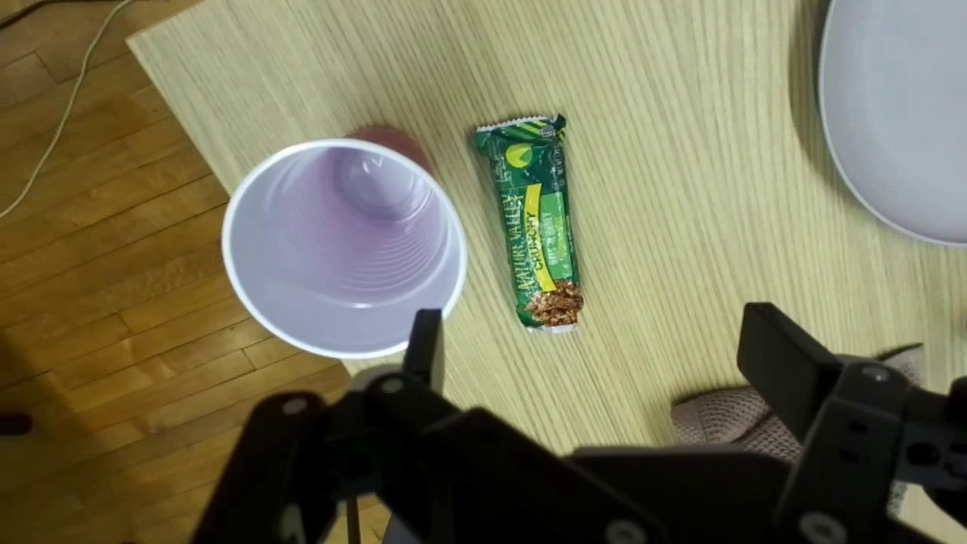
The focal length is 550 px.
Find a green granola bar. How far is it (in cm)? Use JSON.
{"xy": [522, 142], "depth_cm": 30.1}
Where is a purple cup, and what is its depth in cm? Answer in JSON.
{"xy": [344, 242], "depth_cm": 28.8}
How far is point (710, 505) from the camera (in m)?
0.08
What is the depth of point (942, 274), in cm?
37.4
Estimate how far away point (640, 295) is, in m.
0.36
